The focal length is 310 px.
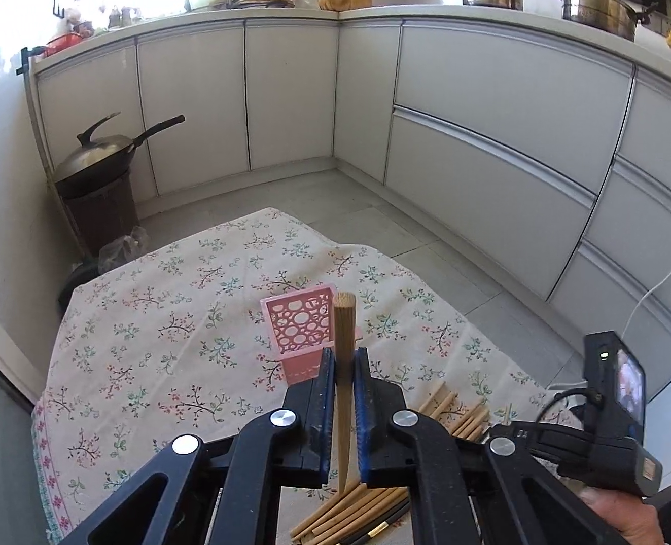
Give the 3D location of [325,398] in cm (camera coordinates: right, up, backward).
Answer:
(-0.3, -3.8, -9.0)

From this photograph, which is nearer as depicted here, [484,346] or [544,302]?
[484,346]

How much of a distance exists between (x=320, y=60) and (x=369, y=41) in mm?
247

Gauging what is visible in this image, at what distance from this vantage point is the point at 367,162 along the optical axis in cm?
122.3

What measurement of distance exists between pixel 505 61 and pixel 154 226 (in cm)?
128.4

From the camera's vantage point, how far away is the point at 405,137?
975 millimetres

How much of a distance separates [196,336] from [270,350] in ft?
0.339

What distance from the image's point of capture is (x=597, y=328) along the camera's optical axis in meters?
0.565

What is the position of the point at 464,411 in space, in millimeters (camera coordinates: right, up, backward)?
(148, -160, -313)

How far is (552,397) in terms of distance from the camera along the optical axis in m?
0.312

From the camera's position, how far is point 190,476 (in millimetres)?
56

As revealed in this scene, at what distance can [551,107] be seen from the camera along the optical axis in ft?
1.680

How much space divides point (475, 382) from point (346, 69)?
48.88 inches

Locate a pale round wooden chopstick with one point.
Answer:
[345, 335]

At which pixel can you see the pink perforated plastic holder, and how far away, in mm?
(296, 325), 318 mm

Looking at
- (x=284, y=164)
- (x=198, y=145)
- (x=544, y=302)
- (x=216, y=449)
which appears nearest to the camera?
(x=216, y=449)

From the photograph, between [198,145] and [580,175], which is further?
[198,145]

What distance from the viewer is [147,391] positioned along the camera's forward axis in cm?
30.9

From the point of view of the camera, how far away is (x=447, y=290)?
859 millimetres
